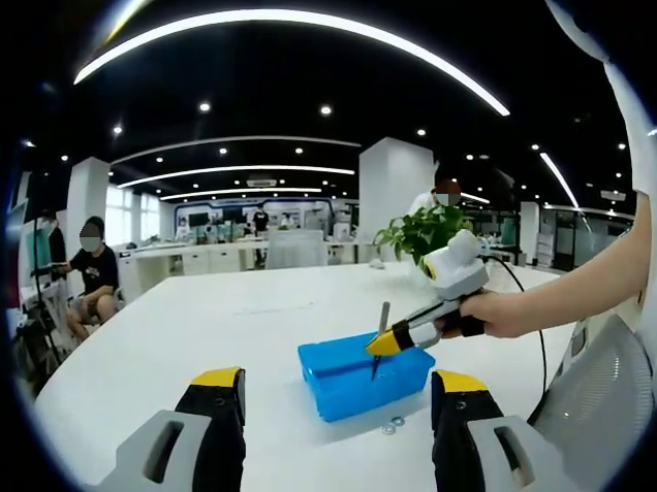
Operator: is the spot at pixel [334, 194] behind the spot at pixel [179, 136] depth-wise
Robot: Yes
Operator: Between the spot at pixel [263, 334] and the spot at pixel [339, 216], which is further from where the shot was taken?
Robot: spot at pixel [339, 216]
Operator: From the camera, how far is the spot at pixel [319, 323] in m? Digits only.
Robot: 0.50
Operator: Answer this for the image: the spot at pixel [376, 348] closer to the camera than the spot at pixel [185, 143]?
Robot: Yes
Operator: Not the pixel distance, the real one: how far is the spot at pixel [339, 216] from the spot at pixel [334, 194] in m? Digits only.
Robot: 0.66
